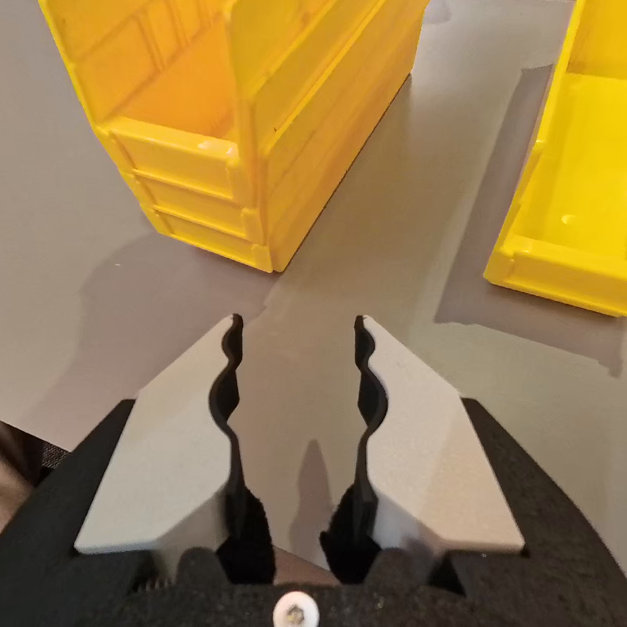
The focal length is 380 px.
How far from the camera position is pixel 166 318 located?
0.27m

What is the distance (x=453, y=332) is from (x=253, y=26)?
0.19 m

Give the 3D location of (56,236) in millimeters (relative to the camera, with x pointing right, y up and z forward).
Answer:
(-215, 61, 319)

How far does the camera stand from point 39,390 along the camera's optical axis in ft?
0.81

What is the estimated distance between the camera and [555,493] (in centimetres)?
6.7

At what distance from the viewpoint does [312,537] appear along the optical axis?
0.19 metres

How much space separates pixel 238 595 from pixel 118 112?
0.25 meters

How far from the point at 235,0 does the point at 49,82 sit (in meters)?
0.42

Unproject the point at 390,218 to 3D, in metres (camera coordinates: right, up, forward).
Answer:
(0.058, 0.069, 0.303)

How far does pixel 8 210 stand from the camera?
13.44 inches

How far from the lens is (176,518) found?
0.06 metres

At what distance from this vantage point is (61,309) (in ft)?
0.92

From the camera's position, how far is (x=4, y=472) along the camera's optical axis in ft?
0.92

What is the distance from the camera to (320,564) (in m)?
0.18

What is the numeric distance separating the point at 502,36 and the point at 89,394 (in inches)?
19.59

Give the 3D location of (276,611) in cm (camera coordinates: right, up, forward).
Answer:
(-0.5, -4.0, 4.6)

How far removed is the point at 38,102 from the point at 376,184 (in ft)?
1.25
